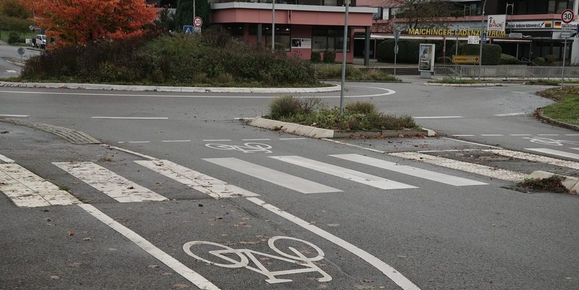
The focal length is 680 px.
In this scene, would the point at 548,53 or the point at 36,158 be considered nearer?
the point at 36,158

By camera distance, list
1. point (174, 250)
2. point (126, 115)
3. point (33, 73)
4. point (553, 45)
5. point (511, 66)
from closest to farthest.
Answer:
point (174, 250)
point (126, 115)
point (33, 73)
point (511, 66)
point (553, 45)

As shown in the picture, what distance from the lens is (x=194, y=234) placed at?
6.63 m

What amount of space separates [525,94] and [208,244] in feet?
98.1

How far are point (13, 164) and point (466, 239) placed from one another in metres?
6.82

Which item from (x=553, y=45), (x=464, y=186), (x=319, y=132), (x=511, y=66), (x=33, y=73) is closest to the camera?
(x=464, y=186)

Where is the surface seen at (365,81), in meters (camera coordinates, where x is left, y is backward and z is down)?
(-4.79, -42.32, -3.96)

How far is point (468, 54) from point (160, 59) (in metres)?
42.6

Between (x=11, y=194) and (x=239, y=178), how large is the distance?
120 inches

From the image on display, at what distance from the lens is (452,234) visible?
6842mm

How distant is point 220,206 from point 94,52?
24.2 m

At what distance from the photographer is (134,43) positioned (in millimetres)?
31190

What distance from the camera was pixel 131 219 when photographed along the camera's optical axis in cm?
712

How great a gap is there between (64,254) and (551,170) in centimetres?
804

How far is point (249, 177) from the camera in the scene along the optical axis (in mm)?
9804

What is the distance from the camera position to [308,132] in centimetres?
1528

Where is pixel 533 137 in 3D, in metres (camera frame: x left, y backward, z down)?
(-5.91, -16.33, -0.18)

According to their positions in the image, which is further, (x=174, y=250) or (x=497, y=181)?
(x=497, y=181)

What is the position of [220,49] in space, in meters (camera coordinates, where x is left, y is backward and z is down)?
(3.27, -32.20, -4.55)

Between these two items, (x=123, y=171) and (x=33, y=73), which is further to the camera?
(x=33, y=73)

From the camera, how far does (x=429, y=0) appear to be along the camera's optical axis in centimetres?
7629

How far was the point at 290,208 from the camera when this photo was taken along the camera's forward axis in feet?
25.8

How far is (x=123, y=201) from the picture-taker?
795 cm
